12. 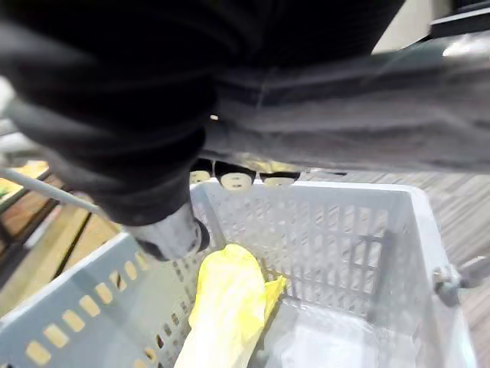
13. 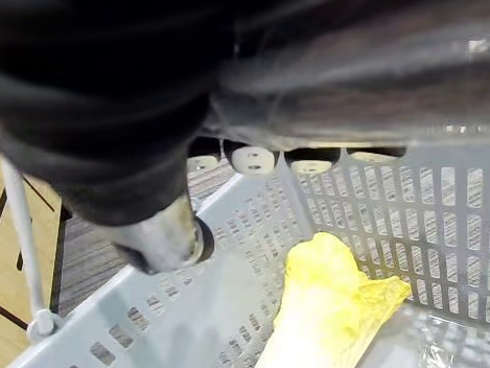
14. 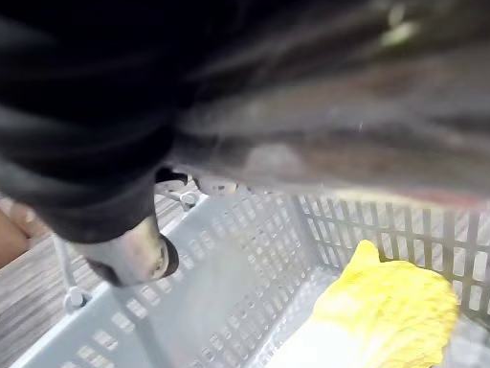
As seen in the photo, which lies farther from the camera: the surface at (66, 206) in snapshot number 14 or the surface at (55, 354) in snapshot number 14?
The surface at (55, 354) in snapshot number 14, I'd say.
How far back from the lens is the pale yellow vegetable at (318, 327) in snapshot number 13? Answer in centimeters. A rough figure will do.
25 centimeters from the camera.
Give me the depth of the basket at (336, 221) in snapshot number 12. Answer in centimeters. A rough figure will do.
About 25 centimeters from the camera.
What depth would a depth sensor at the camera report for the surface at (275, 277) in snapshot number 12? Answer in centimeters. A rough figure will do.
It's about 34 centimeters away.
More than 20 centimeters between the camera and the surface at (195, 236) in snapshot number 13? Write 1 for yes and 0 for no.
0
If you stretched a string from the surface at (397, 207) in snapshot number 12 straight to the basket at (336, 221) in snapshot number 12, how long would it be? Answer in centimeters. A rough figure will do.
Around 6 centimeters, point to point.
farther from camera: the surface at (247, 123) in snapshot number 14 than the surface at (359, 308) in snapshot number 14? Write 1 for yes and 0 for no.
0
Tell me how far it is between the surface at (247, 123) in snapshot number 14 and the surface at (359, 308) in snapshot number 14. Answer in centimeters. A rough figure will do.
Somewhere around 25 centimeters.
